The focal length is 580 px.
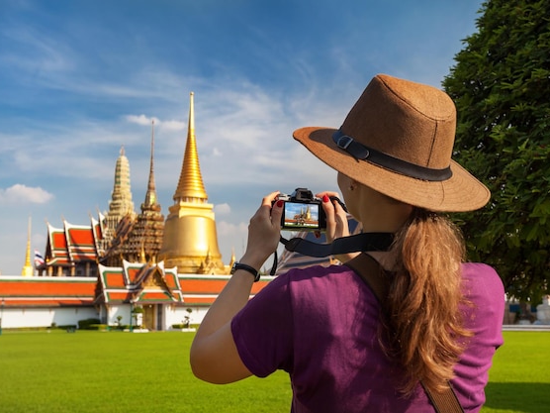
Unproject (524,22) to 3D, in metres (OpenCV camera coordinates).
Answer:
(2.63, -1.94, 6.08)

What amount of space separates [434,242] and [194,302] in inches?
1810

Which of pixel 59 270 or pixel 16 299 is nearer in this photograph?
pixel 16 299

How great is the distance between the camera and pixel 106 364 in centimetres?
1556

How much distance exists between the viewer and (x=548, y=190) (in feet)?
15.7

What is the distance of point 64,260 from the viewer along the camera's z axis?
64.4 meters

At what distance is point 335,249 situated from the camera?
1.91 m

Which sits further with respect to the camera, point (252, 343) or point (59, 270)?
point (59, 270)

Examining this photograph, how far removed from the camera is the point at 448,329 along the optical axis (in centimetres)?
170

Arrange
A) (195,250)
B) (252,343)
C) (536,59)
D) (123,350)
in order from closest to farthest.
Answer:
(252,343) < (536,59) < (123,350) < (195,250)

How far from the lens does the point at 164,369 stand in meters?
14.3

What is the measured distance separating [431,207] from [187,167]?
61940 mm

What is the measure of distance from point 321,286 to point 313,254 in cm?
47

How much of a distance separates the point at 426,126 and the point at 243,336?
876mm

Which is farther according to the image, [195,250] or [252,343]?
[195,250]

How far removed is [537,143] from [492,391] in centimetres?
683

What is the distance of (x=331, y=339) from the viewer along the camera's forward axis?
1602mm

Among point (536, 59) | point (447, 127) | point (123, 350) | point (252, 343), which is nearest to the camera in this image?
point (252, 343)

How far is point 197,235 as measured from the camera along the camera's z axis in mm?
61104

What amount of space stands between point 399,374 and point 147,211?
63.0 metres

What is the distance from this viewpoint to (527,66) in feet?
18.9

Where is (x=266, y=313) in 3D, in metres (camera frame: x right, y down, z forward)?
(-0.02, 0.29, 1.59)

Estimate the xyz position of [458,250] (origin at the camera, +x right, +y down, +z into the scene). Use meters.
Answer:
(0.58, 0.14, 1.83)
